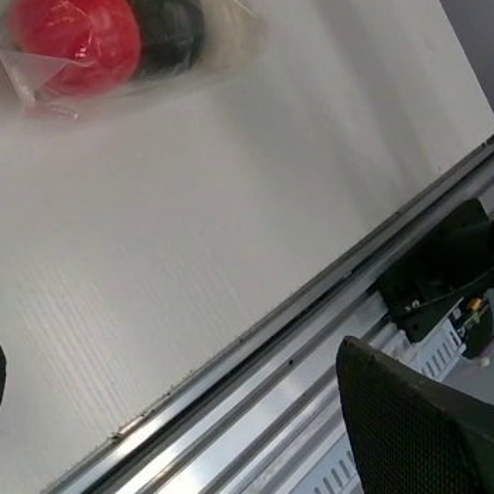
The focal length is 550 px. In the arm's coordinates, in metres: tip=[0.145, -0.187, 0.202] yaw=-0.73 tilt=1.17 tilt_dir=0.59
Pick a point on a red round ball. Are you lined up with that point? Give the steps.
Red round ball: pixel (72, 14)
Going straight down, the gripper lands at: (1, 380)
Offset right in the image ≈ 0.013 m
Offset up in the image ≈ 0.204 m
Image right, in the arm's axes = (cos(yaw), sin(yaw)) = (cos(-0.73), sin(-0.73)) = (0.745, -0.667)
Image up, in the arm's axes = (-sin(yaw), cos(yaw)) = (0.667, 0.745)
Move = offset right × image right + offset up × image up = 0.013 × (0.745, -0.667) + 0.204 × (0.667, 0.745) = (0.146, 0.143) m
Target = tip + move = (0.145, -0.187) + (0.146, 0.143) = (0.291, -0.044) m
Distance to move = √(0.146² + 0.143²) = 0.204 m
Lined up (within 0.02 m)? 0.204 ≥ 0.02, so no
